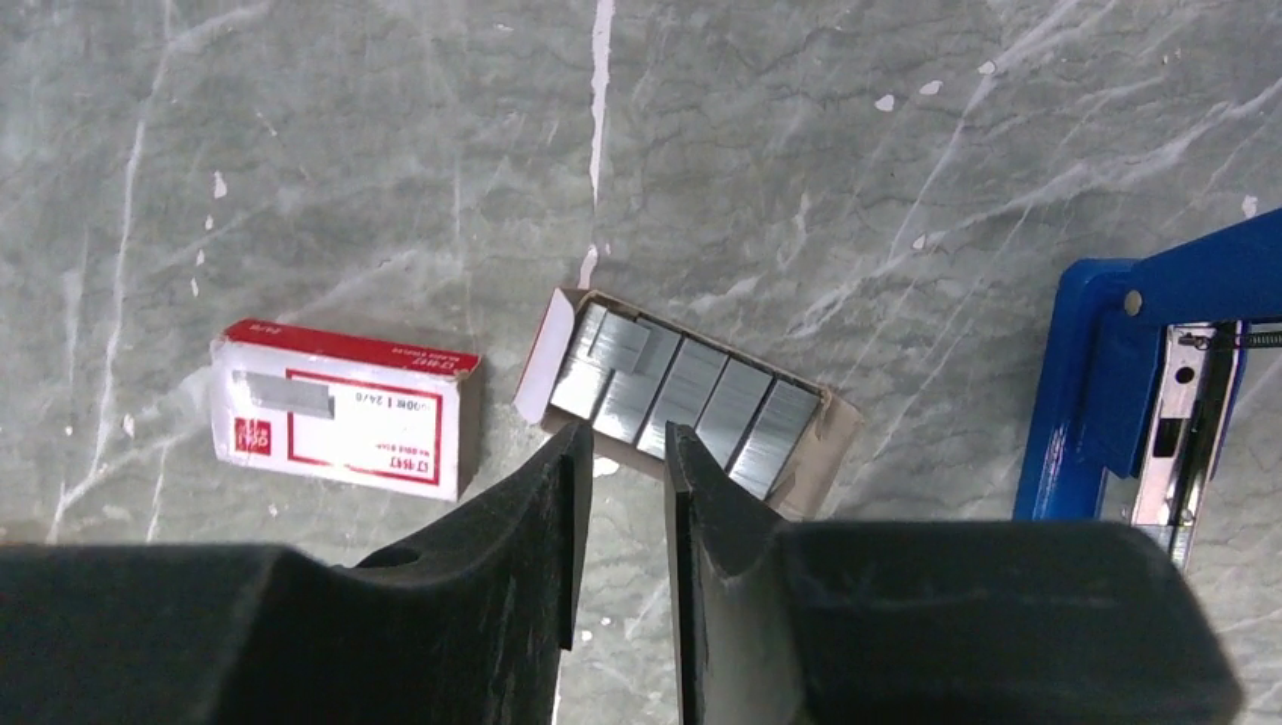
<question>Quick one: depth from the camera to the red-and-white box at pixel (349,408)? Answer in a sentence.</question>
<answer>The camera is 17.4 centimeters from the red-and-white box at pixel (349,408).</answer>
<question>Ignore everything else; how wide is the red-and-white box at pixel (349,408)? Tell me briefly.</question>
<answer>My estimate is 3.9 centimeters.</answer>
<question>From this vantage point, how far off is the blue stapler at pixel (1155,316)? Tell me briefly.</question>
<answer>Its depth is about 14.0 centimeters.</answer>
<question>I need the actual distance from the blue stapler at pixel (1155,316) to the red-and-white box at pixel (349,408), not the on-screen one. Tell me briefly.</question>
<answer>Around 19.4 centimeters, point to point.</answer>
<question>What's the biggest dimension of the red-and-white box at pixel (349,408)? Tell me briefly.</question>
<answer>close to 7.1 centimeters</answer>
